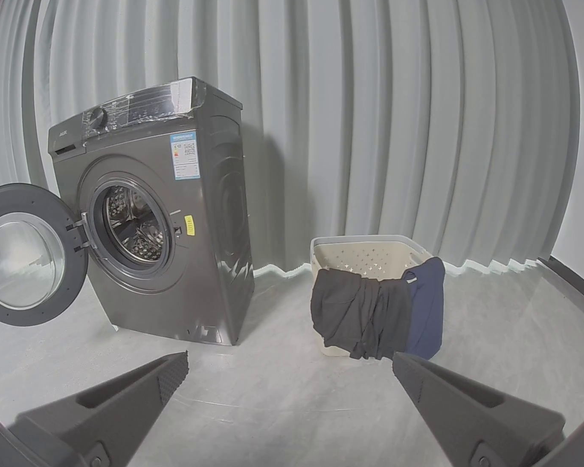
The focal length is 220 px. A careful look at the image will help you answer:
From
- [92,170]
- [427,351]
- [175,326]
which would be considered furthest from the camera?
[175,326]

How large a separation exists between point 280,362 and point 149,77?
138.8cm

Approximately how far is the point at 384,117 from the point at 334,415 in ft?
3.796

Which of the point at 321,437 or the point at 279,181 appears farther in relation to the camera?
the point at 279,181

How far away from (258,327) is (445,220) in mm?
1077

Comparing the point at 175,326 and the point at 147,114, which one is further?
the point at 175,326

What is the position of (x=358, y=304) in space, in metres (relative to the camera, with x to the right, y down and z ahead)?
(0.175, 0.184, 0.550)

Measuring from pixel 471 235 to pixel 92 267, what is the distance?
1.837m

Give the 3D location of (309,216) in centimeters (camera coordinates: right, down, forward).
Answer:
(8.9, -8.7, 115.7)

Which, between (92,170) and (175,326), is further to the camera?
(175,326)

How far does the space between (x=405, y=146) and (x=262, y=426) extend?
1231 mm

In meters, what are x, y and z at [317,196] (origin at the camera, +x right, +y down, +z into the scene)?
(0.127, -0.185, 1.096)

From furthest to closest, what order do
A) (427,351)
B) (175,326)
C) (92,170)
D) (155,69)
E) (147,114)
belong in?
(155,69) > (175,326) > (427,351) > (92,170) > (147,114)

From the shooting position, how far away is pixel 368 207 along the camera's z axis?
1.053 metres

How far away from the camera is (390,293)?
57.0 centimetres

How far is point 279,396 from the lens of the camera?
57.2cm

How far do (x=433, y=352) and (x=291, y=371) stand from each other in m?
0.471

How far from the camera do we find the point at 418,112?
87.5 cm

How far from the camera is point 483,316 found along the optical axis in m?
0.812

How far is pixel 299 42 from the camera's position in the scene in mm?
821

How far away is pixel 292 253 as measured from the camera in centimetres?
116.4

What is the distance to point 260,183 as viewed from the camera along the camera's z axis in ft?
3.505

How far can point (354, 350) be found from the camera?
0.602 meters
